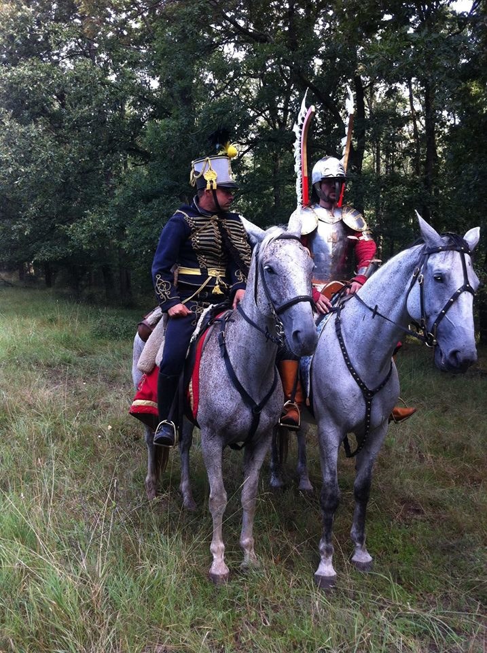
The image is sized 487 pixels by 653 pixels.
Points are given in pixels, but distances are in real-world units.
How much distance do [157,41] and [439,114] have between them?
650 cm

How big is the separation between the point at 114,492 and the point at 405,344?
30.4ft

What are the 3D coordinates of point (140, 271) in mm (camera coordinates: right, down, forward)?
(-3190, -1701, 15531)

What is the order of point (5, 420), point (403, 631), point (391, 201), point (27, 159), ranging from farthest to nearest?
point (27, 159)
point (391, 201)
point (5, 420)
point (403, 631)

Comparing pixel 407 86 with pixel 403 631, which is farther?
pixel 407 86

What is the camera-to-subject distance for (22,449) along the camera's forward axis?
192 inches

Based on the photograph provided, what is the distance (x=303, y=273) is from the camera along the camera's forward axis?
9.25 feet

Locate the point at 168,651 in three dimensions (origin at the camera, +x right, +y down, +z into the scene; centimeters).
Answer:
(-41, 177, 272)

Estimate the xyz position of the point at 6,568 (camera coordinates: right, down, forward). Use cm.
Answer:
(-145, 148, 305)

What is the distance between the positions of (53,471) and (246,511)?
1753mm

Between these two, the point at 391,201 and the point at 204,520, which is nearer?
the point at 204,520

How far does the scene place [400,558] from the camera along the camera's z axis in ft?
12.3

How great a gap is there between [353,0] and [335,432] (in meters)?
6.82

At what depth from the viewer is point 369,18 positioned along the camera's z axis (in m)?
7.51

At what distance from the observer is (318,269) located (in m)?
4.56

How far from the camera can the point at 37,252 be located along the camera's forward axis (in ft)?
51.9

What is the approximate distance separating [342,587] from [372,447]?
3.12ft

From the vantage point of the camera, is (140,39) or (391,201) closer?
(391,201)

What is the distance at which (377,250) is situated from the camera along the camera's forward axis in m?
12.2

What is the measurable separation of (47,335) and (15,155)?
5.18m

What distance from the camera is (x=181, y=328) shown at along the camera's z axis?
12.1ft

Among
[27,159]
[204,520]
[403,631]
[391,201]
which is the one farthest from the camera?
[27,159]

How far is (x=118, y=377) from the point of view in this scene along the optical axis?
8.23 m
